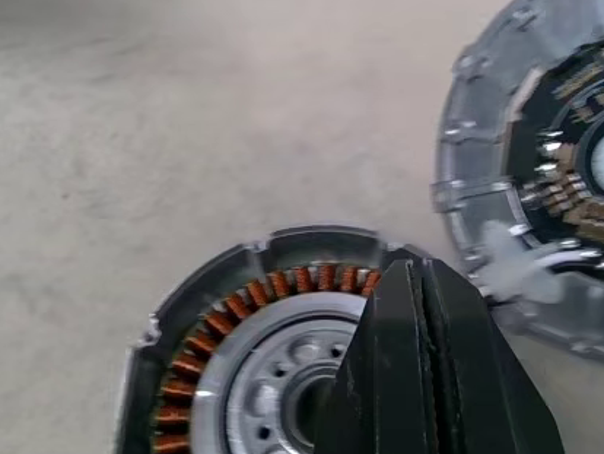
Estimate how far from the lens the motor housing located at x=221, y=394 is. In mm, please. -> I'd estimate 118 millimeters.
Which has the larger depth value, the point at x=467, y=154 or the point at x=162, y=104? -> The point at x=162, y=104 is more distant.
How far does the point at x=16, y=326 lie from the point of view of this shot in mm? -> Roughly 156 millimeters from the viewpoint.
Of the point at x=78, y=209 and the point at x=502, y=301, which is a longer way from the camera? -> Probably the point at x=78, y=209.
